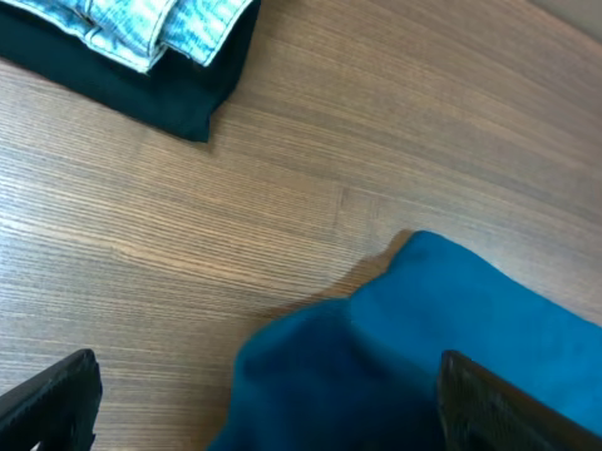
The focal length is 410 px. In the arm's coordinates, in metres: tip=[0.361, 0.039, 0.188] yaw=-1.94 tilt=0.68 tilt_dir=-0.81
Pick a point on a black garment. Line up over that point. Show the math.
Black garment: at (172, 98)
Going straight down, the gripper lands at: (174, 314)
Offset right in the image ≈ -0.011 m
Offset up in the image ≈ 0.148 m
Image right, in the arm's axes = (cos(yaw), sin(yaw)) = (cos(-1.94), sin(-1.94)) = (-0.361, -0.933)
Image up, in the arm's axes = (-sin(yaw), cos(yaw)) = (0.933, -0.361)
Move = offset right × image right + offset up × image up = -0.011 × (-0.361, -0.933) + 0.148 × (0.933, -0.361) = (0.142, -0.043) m
New position = tip + move = (0.361, 0.039) + (0.142, -0.043) = (0.503, -0.004) m
Length of the move = √(0.142² + (-0.043)²) = 0.148 m
Lined up before the move (within 0.02 m)? 0.148 ≥ 0.02, so no
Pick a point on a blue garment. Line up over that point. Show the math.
Blue garment: at (336, 368)
Going straight down, the gripper lands at: (174, 314)
Offset right in the image ≈ 0.126 m
Offset up in the image ≈ -0.042 m
Image right, in the arm's axes = (cos(yaw), sin(yaw)) = (cos(-1.94), sin(-1.94)) = (-0.361, -0.933)
Image up, in the arm's axes = (-sin(yaw), cos(yaw)) = (0.933, -0.361)
Move = offset right × image right + offset up × image up = 0.126 × (-0.361, -0.933) + (-0.042) × (0.933, -0.361) = (-0.085, -0.102) m
New position = tip + move = (0.361, 0.039) + (-0.085, -0.102) = (0.276, -0.063) m
Length of the move = √((-0.085)² + (-0.102)²) = 0.133 m
Lined up before the move (within 0.02 m)? 0.133 ≥ 0.02, so no
